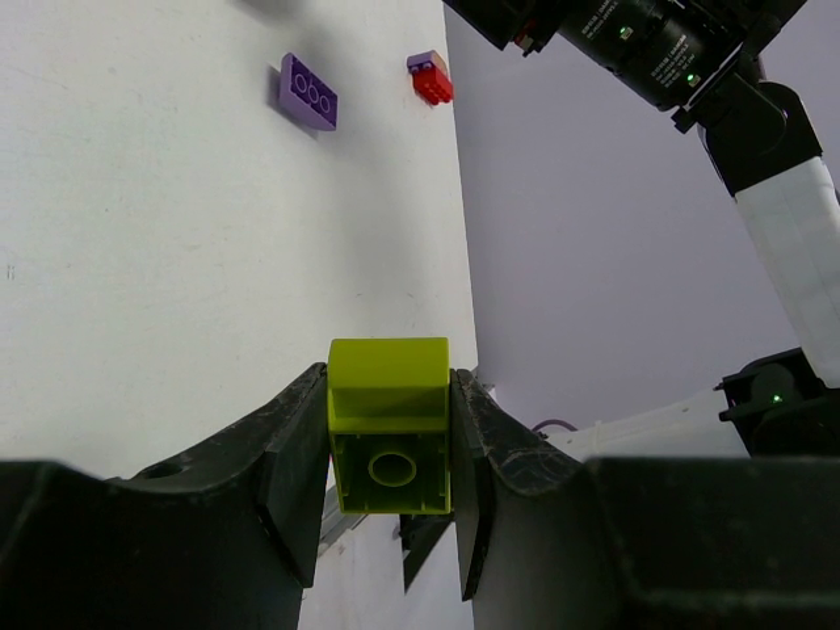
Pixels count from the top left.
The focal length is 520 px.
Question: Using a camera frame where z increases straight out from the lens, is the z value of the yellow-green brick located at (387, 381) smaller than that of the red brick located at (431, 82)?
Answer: yes

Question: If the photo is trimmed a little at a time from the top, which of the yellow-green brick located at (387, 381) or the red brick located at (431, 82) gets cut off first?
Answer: the red brick

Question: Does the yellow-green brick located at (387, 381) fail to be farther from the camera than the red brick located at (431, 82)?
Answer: yes

